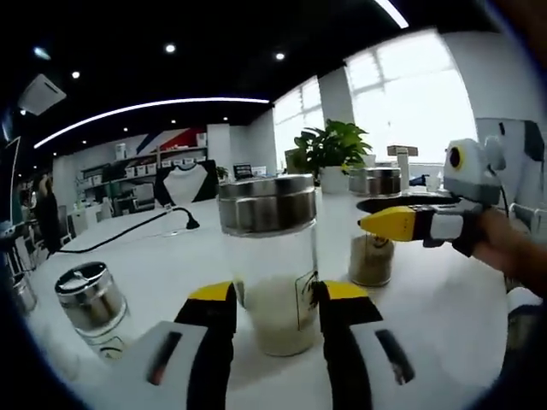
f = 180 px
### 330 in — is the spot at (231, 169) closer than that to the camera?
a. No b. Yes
b

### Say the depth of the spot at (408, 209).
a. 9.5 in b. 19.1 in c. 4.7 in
c

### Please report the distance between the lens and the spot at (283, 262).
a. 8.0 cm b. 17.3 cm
a

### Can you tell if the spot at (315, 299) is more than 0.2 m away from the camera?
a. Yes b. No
b

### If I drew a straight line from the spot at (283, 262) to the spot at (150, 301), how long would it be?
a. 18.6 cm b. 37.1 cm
a

